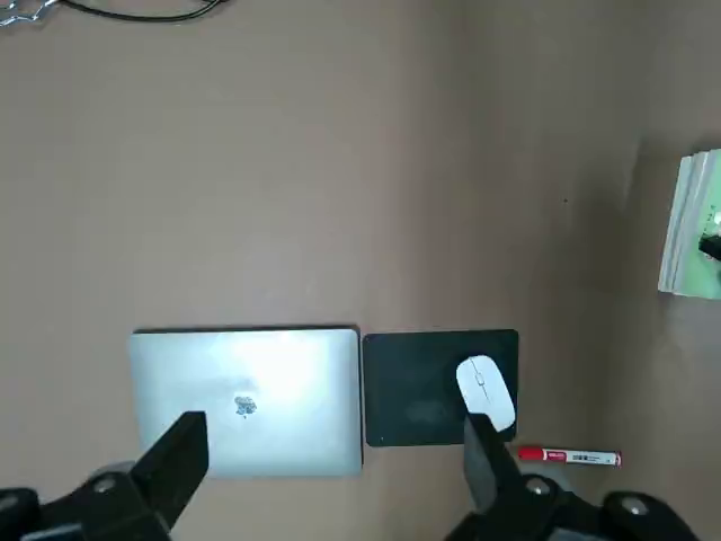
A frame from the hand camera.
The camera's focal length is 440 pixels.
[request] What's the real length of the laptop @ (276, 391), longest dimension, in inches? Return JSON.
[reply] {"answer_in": 12.0}
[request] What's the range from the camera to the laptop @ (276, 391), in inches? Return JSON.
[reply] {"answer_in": 23.1}
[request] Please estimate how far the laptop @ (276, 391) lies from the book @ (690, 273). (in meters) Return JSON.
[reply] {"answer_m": 0.542}
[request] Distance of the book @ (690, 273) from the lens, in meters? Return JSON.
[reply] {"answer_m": 0.527}
